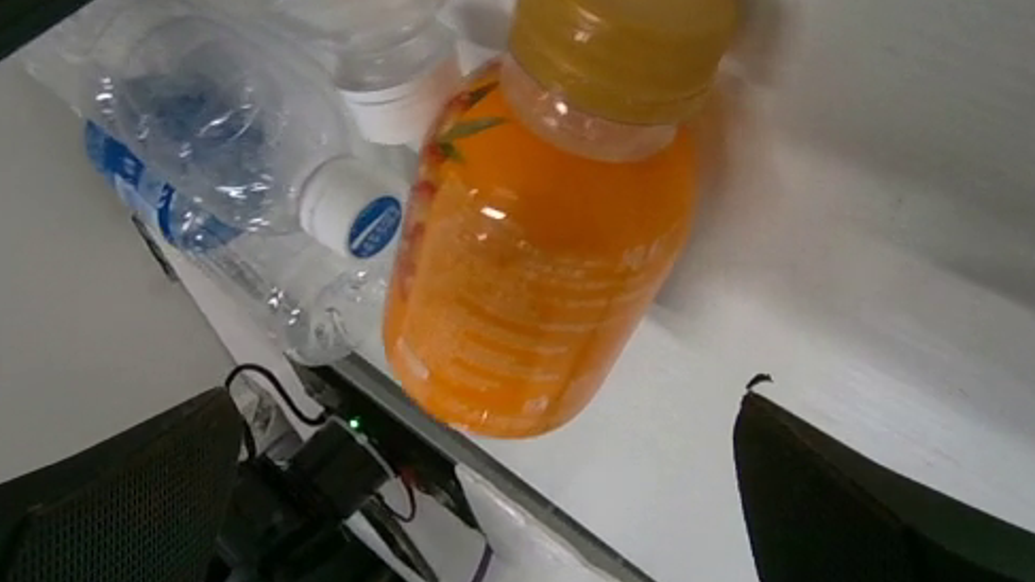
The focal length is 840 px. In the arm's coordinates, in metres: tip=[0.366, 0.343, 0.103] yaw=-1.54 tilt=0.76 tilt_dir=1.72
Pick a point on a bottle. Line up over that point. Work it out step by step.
Bottle: at (551, 209)
Where the gripper would land: (652, 250)
Offset right in the picture: about -0.017 m
Offset up in the picture: about 0.009 m
Picture right, in the arm's axes = (cos(yaw), sin(yaw)) = (cos(-1.54), sin(-1.54)) = (0.031, -1.000)
Picture up, in the arm's axes = (-sin(yaw), cos(yaw)) = (1.000, 0.031)
Move = offset right * picture right + offset up * picture up = -0.017 * (0.031, -1.000) + 0.009 * (1.000, 0.031) = (0.008, 0.017) m
Target = tip + move = (0.366, 0.343) + (0.008, 0.017) = (0.374, 0.360) m
Length of the move = sqrt(0.008^2 + 0.017^2) = 0.019 m
Lined up before the move (within 0.02 m)? 0.019 < 0.02, so yes
